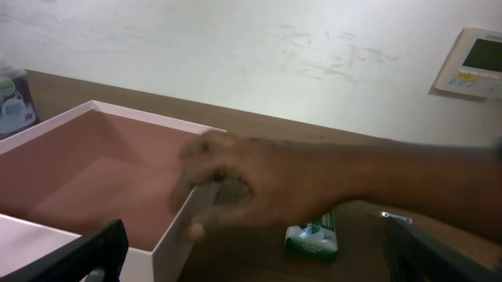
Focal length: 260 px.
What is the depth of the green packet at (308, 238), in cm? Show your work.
Physical span: about 5.8 cm
Opposite edges: (285, 242), (335, 235)
Span in the image = sqrt((335 - 285)^2 + (242 - 235)^2) = 50 px
Depth = focal length * physical span / span in the image = 260 * 5.8 / 50 = 30.2 cm
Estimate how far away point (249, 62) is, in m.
0.575
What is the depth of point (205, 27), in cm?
55.0
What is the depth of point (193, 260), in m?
0.265
